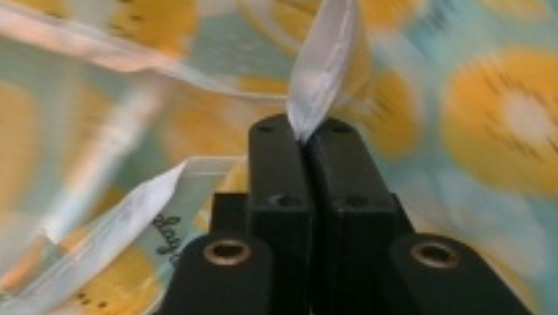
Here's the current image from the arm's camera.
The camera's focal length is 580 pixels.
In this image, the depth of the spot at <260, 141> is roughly 9.7 cm.
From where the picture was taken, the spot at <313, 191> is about 8.9 cm away.
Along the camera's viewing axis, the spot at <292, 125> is 10.6 cm out.
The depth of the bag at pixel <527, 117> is 15.6 cm.
